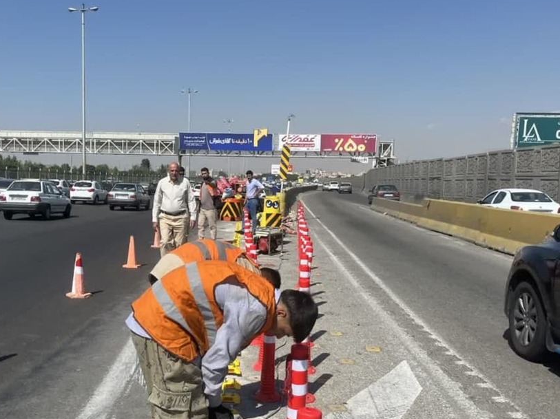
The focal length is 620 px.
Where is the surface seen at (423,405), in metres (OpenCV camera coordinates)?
(1.13, 1.55, 4.88)

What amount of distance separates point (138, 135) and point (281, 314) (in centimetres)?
7515

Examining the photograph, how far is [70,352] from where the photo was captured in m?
6.12

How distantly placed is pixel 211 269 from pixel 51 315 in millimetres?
5428

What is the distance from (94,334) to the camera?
6930 millimetres

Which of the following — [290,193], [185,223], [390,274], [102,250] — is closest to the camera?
[185,223]

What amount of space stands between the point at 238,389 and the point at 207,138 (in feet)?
202

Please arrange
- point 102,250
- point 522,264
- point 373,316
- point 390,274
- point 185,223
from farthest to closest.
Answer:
point 102,250
point 390,274
point 185,223
point 373,316
point 522,264

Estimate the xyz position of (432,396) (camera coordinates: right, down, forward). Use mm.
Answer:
(1248, 1540, 5088)

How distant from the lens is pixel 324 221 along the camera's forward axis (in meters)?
28.2

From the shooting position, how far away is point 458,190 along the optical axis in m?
32.3

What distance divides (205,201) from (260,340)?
7.62 metres

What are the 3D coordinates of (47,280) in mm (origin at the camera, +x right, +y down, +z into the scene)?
(-3925, 1197, 10178)

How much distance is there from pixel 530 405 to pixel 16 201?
72.0 ft

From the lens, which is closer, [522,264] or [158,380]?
[158,380]

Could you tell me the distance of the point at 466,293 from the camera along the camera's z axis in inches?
396

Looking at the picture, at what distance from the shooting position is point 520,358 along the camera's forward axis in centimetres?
636

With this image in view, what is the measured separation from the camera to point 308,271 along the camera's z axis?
22.0ft

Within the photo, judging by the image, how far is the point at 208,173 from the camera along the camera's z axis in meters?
14.9

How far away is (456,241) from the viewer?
19.1 m

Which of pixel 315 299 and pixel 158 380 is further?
pixel 315 299

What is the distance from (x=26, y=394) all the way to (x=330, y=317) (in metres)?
4.21

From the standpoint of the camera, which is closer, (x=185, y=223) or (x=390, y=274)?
(x=185, y=223)
